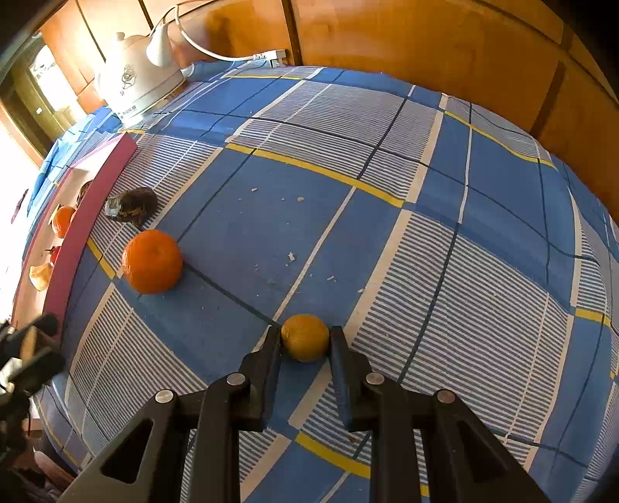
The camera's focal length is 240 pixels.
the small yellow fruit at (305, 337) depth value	10.7 cm
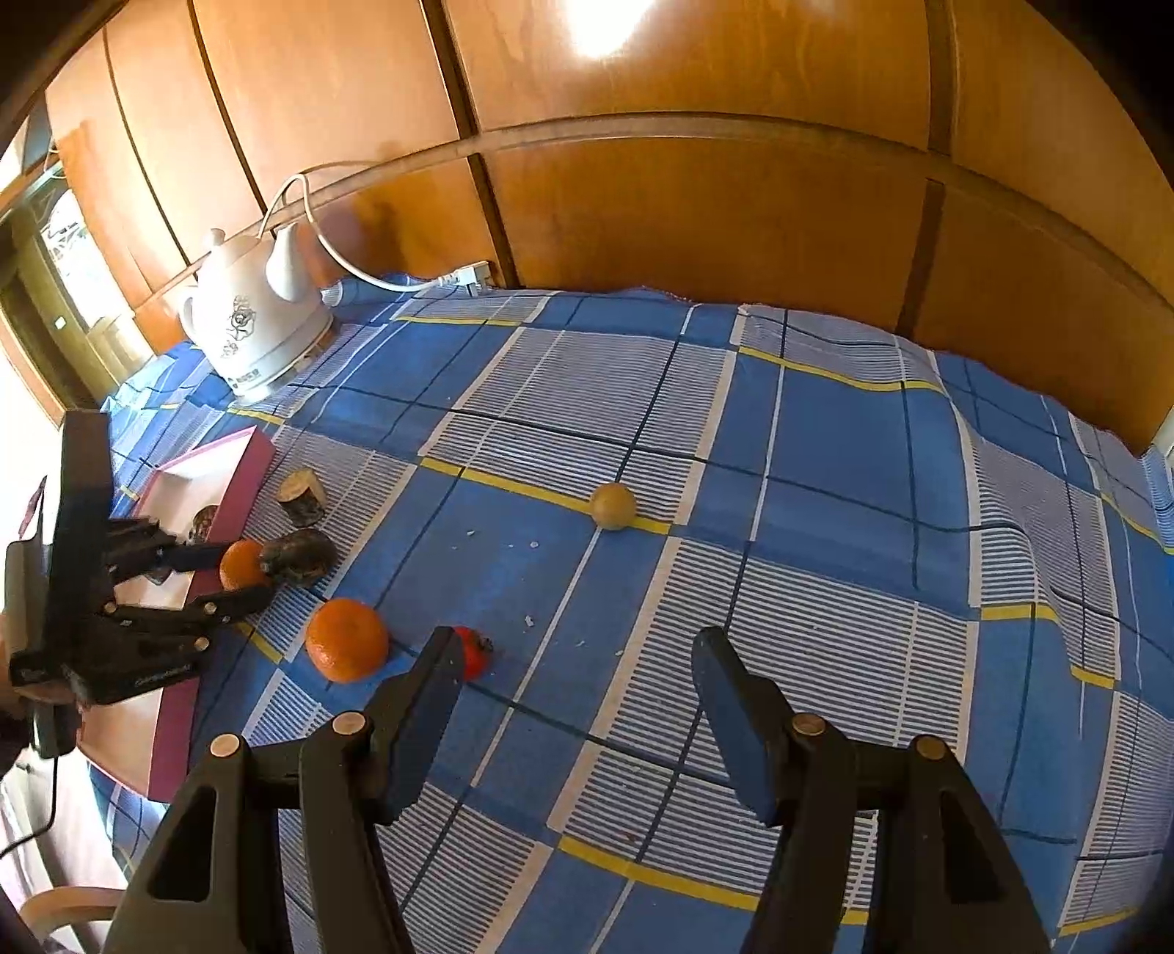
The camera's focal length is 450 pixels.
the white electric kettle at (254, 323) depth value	33.5 cm
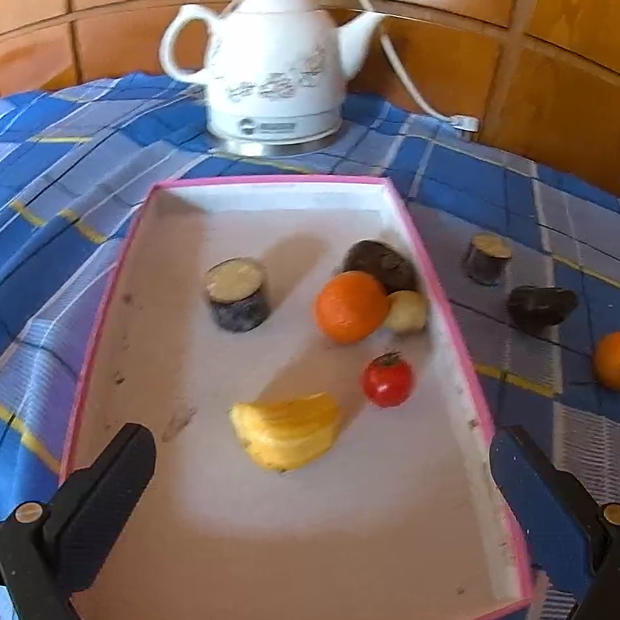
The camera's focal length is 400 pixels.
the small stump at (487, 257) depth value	27.0 cm
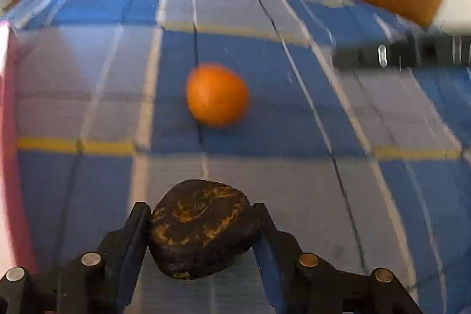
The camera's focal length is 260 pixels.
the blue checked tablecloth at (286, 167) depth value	16.6 cm
